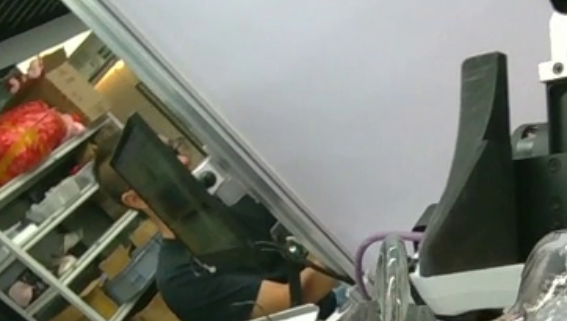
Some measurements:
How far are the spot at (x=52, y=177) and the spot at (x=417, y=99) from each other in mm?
4199 mm
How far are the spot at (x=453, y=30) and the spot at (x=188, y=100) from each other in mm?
343 mm
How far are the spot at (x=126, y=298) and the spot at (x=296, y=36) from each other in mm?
3835 mm
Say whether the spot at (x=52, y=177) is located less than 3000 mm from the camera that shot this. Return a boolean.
False
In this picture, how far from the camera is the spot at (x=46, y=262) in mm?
4389 mm
